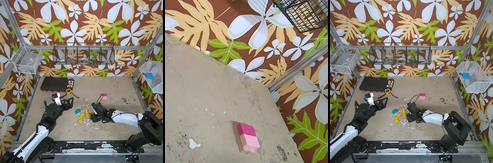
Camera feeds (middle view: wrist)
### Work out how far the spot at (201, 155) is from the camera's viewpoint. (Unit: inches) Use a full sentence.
The range from the camera to the spot at (201, 155) is 13.8 inches.

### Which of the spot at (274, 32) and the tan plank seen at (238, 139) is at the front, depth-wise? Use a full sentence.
Measured from the camera, the closer of the spot at (274, 32) and the tan plank seen at (238, 139) is the tan plank seen at (238, 139).

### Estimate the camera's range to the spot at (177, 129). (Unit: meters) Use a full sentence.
The spot at (177, 129) lies at roughly 0.337 meters from the camera.

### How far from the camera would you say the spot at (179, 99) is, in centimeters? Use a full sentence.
In camera coordinates, the spot at (179, 99) has a depth of 38.9 centimeters.

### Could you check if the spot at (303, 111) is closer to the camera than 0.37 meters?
no

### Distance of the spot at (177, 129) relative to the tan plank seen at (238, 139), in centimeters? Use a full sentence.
The tan plank seen at (238, 139) and the spot at (177, 129) sit about 18.8 centimeters from each other.

